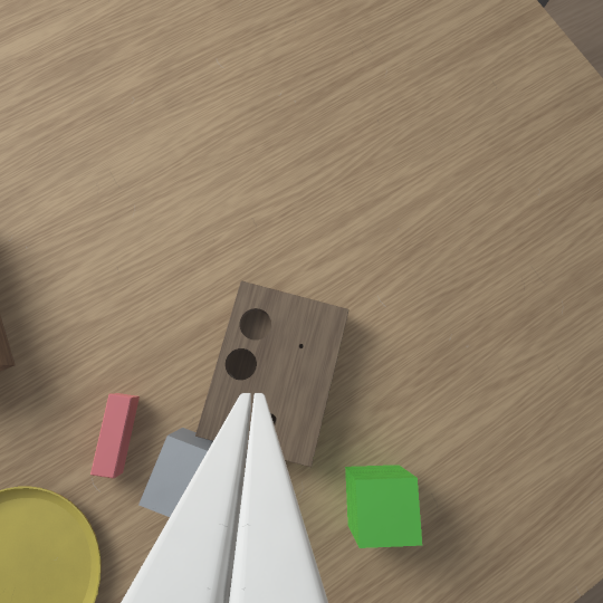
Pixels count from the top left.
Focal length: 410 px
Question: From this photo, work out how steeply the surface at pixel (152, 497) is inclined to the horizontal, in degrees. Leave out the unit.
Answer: 0

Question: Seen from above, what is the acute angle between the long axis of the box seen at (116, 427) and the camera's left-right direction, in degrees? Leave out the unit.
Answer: 82

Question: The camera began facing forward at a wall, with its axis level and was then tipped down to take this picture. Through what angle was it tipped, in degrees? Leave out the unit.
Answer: 79

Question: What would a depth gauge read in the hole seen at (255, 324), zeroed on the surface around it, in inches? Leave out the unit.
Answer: 0.5

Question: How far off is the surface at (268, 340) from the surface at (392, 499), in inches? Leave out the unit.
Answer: 6.0

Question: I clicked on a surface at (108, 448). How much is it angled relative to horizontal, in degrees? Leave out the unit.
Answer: 0

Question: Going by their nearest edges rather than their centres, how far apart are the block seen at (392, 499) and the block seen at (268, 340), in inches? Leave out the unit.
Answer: 1.2

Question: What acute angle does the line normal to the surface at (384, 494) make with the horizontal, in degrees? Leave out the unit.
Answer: 90

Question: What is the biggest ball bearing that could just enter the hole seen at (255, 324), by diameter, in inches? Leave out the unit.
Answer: 1.1

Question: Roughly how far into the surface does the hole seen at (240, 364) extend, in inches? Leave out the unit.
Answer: 0.9

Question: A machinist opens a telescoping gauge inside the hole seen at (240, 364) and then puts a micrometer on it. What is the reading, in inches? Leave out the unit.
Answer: 1.0

